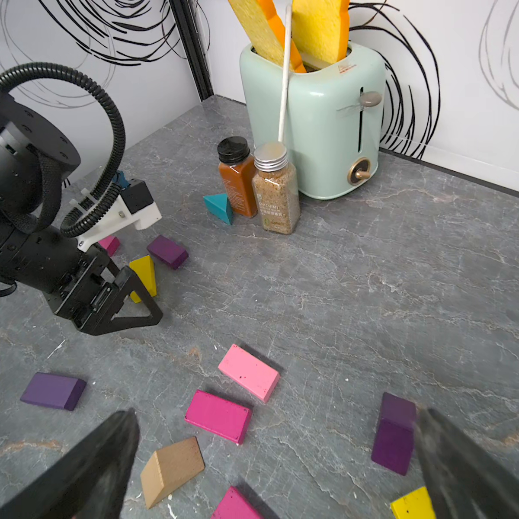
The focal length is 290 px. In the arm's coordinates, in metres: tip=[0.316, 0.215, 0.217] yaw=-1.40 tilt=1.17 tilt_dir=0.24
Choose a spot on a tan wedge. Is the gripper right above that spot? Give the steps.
Tan wedge: pixel (171, 470)
Where the gripper would land: (314, 485)
Error right in the image ≈ -0.122 m
Error up in the image ≈ 0.009 m
Image right, in the arm's axes = (cos(yaw), sin(yaw)) = (cos(-1.40), sin(-1.40)) = (0.170, -0.985)
Image up, in the arm's axes = (-sin(yaw), cos(yaw)) = (0.985, 0.170)
Move = error right · image right + error up · image up = -0.122 · (0.170, -0.985) + 0.009 · (0.985, 0.170) = (-0.012, 0.122) m
Target = tip + move = (0.316, 0.215) + (-0.012, 0.122) = (0.304, 0.337) m
Length of the move = √((-0.012)² + 0.122²) = 0.123 m
Lined up (within 0.02 m)? 0.123 ≥ 0.02, so no
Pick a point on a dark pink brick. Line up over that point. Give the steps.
Dark pink brick: pixel (217, 416)
Where the gripper would land: (314, 485)
Error right in the image ≈ -0.089 m
Error up in the image ≈ 0.049 m
Image right, in the arm's axes = (cos(yaw), sin(yaw)) = (cos(-1.40), sin(-1.40)) = (0.170, -0.985)
Image up, in the arm's axes = (-sin(yaw), cos(yaw)) = (0.985, 0.170)
Move = error right · image right + error up · image up = -0.089 · (0.170, -0.985) + 0.049 · (0.985, 0.170) = (0.033, 0.096) m
Target = tip + move = (0.316, 0.215) + (0.033, 0.096) = (0.349, 0.311) m
Length of the move = √(0.033² + 0.096²) = 0.102 m
Lined up before moving (within 0.02 m)? 0.102 ≥ 0.02, so no
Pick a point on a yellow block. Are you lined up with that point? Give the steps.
Yellow block: pixel (412, 502)
Where the gripper would land: (314, 485)
Error right in the image ≈ 0.076 m
Error up in the image ≈ -0.011 m
Image right, in the arm's axes = (cos(yaw), sin(yaw)) = (cos(-1.40), sin(-1.40)) = (0.170, -0.985)
Image up, in the arm's axes = (-sin(yaw), cos(yaw)) = (0.985, 0.170)
Move = error right · image right + error up · image up = 0.076 · (0.170, -0.985) + (-0.011) · (0.985, 0.170) = (0.002, -0.077) m
Target = tip + move = (0.316, 0.215) + (0.002, -0.077) = (0.318, 0.138) m
Length of the move = √(0.002² + (-0.077)²) = 0.077 m
Lined up (within 0.02 m)? 0.077 ≥ 0.02, so no
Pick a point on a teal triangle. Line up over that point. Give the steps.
Teal triangle: pixel (219, 207)
Where the gripper would land: (314, 485)
Error right in the image ≈ -0.117 m
Error up in the image ≈ 0.316 m
Image right, in the arm's axes = (cos(yaw), sin(yaw)) = (cos(-1.40), sin(-1.40)) = (0.170, -0.985)
Image up, in the arm's axes = (-sin(yaw), cos(yaw)) = (0.985, 0.170)
Move = error right · image right + error up · image up = -0.117 · (0.170, -0.985) + 0.316 · (0.985, 0.170) = (0.291, 0.169) m
Target = tip + move = (0.316, 0.215) + (0.291, 0.169) = (0.607, 0.384) m
Length of the move = √(0.291² + 0.169²) = 0.337 m
Lined up before moving (within 0.02 m)? 0.337 ≥ 0.02, so no
